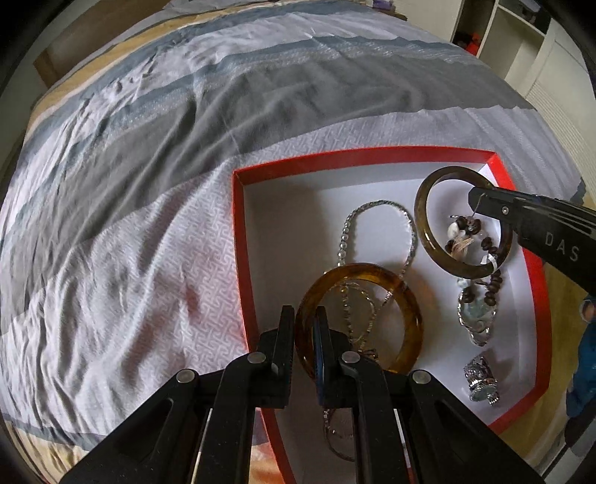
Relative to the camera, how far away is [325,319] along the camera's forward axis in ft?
0.339

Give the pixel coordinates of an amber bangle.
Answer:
(405, 305)

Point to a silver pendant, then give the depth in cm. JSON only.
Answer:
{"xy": [476, 316], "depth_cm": 12.7}

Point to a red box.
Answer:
(536, 290)

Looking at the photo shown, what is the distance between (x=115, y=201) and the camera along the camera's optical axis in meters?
0.163

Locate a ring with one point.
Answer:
(481, 379)

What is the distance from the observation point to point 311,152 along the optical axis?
17.0cm

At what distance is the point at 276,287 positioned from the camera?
13.8cm

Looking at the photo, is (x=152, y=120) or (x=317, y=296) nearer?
(x=317, y=296)

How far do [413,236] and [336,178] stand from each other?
0.066 m

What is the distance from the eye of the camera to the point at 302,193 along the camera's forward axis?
15.3cm

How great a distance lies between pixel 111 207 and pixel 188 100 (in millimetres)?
162

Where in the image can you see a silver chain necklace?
[344, 237]

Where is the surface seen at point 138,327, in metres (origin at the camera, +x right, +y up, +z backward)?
(-0.117, -0.053, -0.127)

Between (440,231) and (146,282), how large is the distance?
219 mm

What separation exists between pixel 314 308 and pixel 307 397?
58mm

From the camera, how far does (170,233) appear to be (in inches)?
6.02

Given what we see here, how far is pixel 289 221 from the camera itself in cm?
15.0

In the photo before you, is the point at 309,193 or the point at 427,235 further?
the point at 309,193

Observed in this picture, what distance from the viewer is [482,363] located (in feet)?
0.377

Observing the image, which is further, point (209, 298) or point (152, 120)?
point (152, 120)

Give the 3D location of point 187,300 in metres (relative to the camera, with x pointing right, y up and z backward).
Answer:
(-0.077, -0.031, -0.138)
